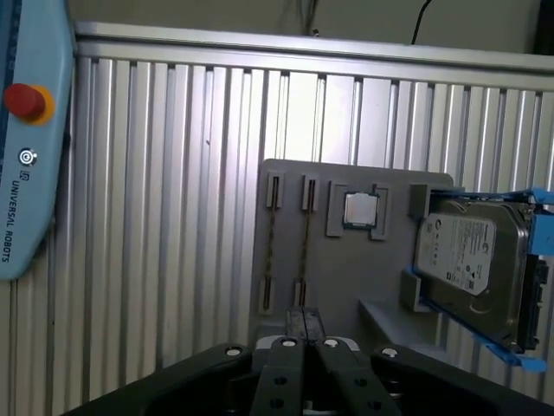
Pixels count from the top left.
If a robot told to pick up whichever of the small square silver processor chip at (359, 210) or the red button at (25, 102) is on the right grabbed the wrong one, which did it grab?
the red button
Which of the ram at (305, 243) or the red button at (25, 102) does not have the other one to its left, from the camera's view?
the red button
